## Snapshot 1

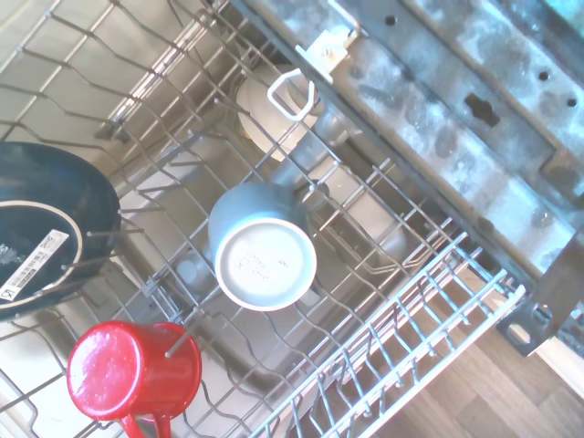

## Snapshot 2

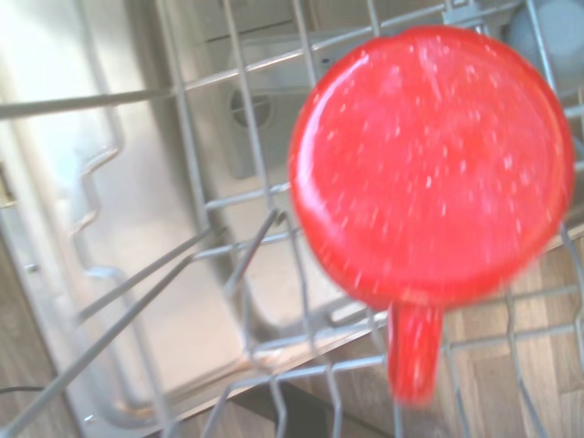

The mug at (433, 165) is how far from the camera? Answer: Roughly 6.3 in.
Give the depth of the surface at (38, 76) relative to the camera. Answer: That's 15.2 in.
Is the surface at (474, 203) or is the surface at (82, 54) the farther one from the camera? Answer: The surface at (82, 54), I'd say.
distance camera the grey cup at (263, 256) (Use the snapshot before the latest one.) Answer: I'd say 16.8 in.
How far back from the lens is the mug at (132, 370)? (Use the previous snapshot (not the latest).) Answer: About 17.2 in from the camera.
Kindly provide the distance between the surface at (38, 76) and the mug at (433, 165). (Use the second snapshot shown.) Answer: ~12.9 in
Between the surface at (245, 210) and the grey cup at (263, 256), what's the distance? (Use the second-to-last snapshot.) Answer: That's roughly 1.5 in.
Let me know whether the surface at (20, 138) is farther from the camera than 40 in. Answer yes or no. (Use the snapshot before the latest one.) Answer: no
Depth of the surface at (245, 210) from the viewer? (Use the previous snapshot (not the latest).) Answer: Somewhere near 16.7 in.
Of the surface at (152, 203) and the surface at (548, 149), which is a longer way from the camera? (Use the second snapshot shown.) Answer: The surface at (152, 203).
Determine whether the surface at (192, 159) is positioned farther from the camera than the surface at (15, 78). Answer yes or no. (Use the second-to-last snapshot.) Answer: yes
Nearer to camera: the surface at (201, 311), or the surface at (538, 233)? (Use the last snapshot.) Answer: The surface at (538, 233), I think.
